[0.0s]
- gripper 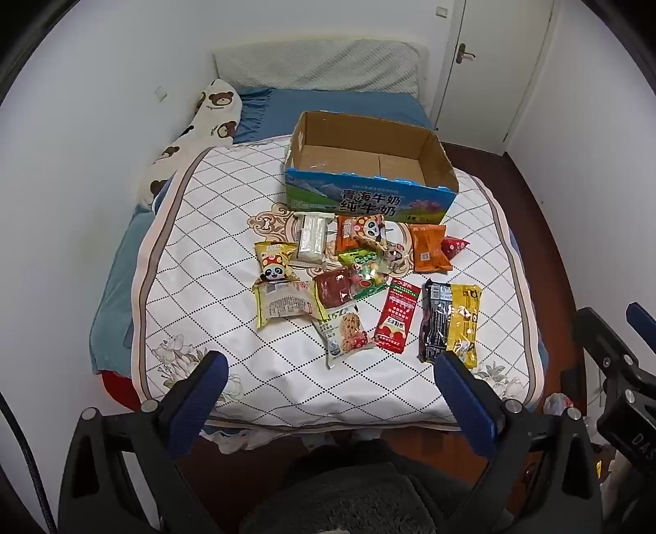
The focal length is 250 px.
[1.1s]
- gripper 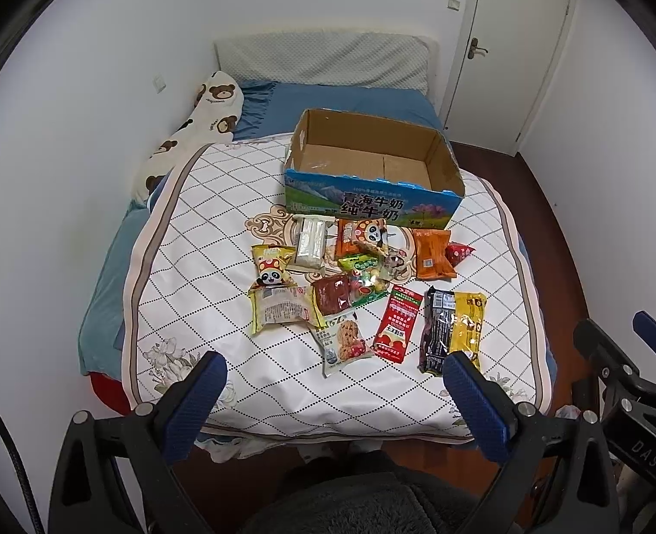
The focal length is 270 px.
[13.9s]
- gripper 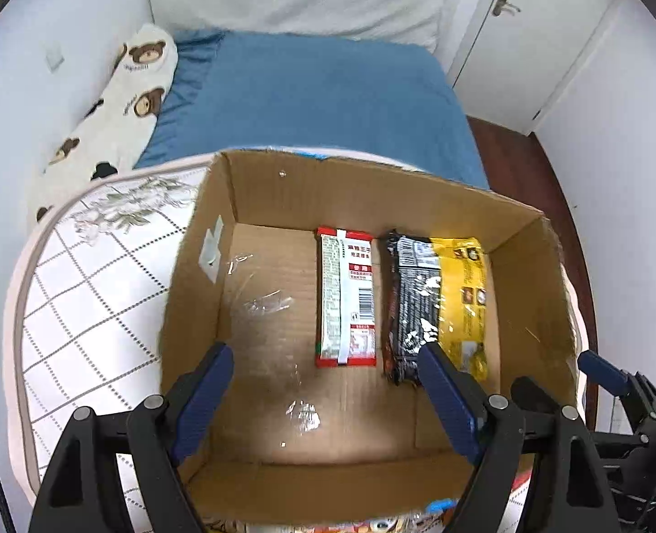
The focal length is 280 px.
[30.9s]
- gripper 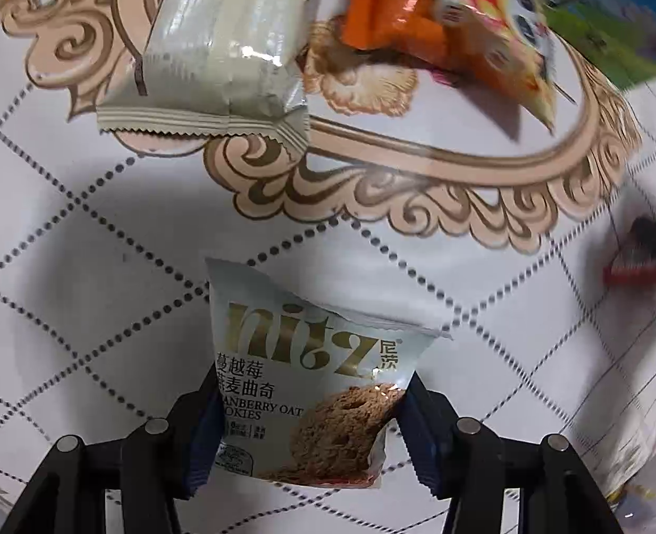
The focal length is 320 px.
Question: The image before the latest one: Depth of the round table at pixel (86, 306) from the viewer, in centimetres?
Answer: roughly 20.3 cm

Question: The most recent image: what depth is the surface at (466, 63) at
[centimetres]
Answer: roughly 10.2 cm

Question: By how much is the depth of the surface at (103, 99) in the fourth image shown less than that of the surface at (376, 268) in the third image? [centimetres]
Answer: 20.4 cm

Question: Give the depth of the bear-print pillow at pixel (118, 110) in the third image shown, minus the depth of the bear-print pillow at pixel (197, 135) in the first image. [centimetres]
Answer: -31.0 cm

